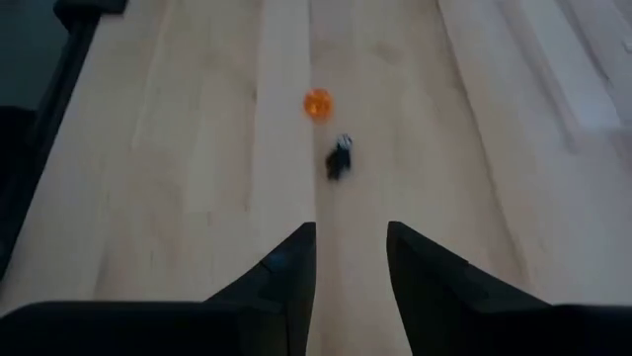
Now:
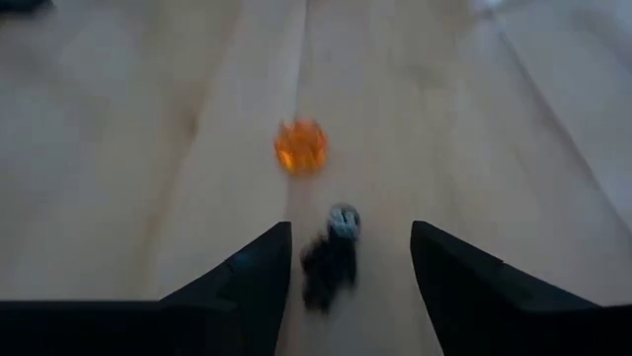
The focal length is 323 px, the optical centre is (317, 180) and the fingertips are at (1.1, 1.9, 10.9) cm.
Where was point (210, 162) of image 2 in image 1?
[268, 116]
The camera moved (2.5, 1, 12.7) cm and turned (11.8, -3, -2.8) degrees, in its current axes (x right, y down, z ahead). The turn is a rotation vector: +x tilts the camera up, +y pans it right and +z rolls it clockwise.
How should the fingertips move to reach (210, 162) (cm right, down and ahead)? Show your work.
Match in image 1: (268, 116)
Lens distortion: small
Without the rotation = (268, 116) rotated by (-11.8, 3, 2.8) degrees = (288, 182)
Parallax in x = 288 - 210 = 78 px
Pixels from centre = 288 - 317 = -29 px
Depth = (focal length * move right - pixels from centre * move ahead) / parallax = (323 * 2.5 - (-29) * 12.7) / 78 = (807.5 - (-368.3)) / 78 = 1175.8 / 78 = 15.1 cm
Right of the camera = (x - centre x) * depth / focal length = (210 - 317) * 15.1 / 323 = -5.0 cm
Down from the camera = (y - centre y) * depth / focal length = (162 - 180) * 15.1 / 323 = -0.8 cm
Offset = (right, down, depth) - fingertips = (-5.0, -0.8, 15.1) - (1.1, 1.9, 10.9) = (-6.1, -2.7, 4.2) cm
Would the fingertips close on that exact spot? no
